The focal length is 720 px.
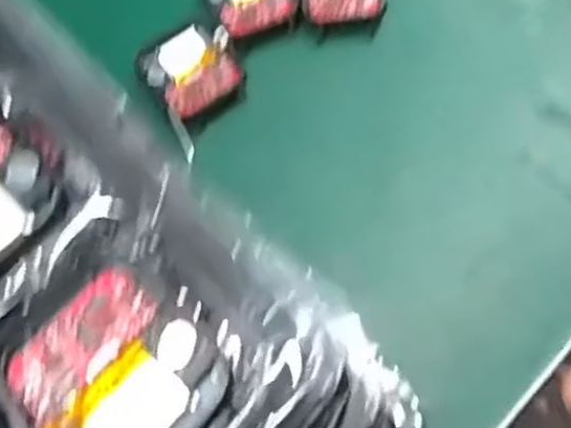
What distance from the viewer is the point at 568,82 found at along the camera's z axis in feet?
0.975

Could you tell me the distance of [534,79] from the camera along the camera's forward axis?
300 millimetres

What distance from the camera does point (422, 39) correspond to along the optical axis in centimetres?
31.1

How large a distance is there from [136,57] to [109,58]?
0.037 feet

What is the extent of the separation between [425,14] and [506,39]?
37 millimetres

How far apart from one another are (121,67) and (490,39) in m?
0.159

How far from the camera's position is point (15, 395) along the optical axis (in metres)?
0.145

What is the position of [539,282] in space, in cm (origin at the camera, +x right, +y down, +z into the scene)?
(9.4, 2.4, 27.1)

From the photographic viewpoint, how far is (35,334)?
15.1 cm

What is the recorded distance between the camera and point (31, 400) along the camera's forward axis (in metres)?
0.145

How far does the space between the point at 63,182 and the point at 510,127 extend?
0.646 feet

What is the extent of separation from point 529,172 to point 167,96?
0.151m

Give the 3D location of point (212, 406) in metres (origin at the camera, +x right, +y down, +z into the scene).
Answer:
(-0.014, 0.037, 0.146)

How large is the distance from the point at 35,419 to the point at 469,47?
23.6cm

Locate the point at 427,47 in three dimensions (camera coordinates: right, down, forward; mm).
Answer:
(62, -73, 310)

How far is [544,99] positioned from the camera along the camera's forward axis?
0.973 feet

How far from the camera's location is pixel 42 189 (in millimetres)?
162

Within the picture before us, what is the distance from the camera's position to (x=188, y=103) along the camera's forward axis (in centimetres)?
29.5
